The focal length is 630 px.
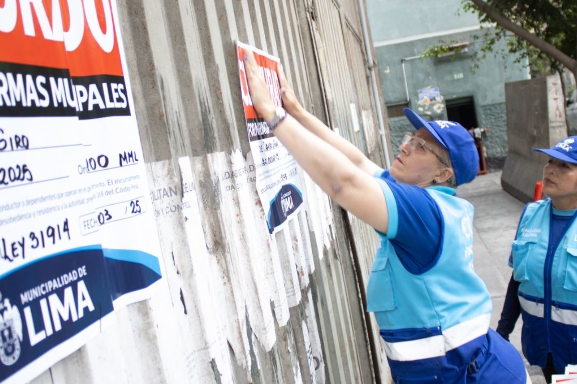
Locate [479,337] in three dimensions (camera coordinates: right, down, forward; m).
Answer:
(0.72, 0.55, 2.39)

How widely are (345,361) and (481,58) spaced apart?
1482 cm

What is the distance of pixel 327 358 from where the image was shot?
2.89m

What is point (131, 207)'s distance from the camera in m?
1.29

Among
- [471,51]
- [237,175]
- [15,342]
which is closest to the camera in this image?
[15,342]

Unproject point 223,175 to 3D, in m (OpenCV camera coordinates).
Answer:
(-0.20, -0.05, 1.89)

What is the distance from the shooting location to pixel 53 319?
1012mm

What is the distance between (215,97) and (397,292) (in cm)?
101

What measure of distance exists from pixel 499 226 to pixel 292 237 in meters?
8.93

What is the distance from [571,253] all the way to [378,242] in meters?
3.43

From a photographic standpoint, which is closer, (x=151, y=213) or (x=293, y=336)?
(x=151, y=213)

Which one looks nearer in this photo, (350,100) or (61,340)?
(61,340)

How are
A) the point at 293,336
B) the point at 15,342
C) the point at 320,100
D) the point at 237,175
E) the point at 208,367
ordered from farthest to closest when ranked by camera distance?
the point at 320,100
the point at 293,336
the point at 237,175
the point at 208,367
the point at 15,342

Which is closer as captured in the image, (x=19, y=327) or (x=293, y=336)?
(x=19, y=327)

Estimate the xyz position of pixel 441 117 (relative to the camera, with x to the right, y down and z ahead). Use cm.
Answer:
(450, -219, 1846)

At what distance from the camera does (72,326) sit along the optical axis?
1.06m

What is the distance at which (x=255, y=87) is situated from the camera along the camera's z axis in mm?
2198

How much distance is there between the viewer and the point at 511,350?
2.59 m

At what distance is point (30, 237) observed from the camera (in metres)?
0.98

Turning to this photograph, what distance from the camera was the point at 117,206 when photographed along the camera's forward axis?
1234 millimetres

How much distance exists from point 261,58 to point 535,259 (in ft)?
5.84

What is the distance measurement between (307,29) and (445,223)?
187cm

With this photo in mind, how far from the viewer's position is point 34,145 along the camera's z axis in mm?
1009
